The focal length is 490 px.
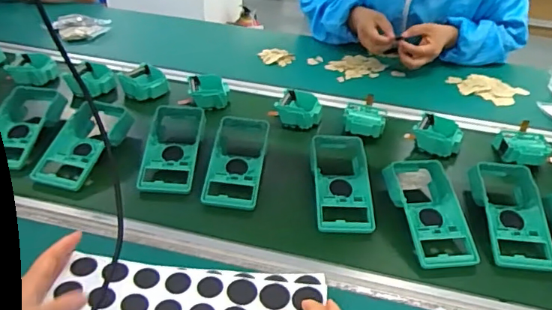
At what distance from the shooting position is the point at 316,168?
29.60 inches

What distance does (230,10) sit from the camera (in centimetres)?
210.8

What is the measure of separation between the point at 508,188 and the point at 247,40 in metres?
0.693

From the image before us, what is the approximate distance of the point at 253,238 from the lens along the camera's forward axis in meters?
0.669

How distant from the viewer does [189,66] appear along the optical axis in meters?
1.077

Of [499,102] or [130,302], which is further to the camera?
[499,102]

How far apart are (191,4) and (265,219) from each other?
145.0 cm

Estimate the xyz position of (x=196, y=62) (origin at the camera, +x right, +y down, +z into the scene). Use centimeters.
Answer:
(-17.7, -20.8, 109.2)

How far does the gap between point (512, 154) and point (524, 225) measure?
0.171m

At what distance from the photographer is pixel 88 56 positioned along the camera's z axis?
1.075 m

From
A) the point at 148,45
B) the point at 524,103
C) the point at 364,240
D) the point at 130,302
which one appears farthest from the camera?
the point at 148,45

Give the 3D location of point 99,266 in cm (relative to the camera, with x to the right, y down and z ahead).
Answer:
(-20.6, 13.1, 56.8)

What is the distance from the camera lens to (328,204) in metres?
0.707

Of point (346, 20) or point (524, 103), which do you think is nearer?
point (524, 103)

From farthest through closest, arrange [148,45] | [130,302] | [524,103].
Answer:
1. [148,45]
2. [524,103]
3. [130,302]

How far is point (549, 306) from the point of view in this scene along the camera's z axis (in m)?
0.606

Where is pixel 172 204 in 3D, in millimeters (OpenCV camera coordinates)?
(-151, 72, 714)

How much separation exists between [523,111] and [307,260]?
634 millimetres

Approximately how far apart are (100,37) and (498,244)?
3.160 feet

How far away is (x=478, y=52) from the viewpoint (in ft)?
3.699

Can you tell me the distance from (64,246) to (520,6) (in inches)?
44.10

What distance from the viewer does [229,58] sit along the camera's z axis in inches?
44.08

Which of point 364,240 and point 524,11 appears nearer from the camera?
point 364,240
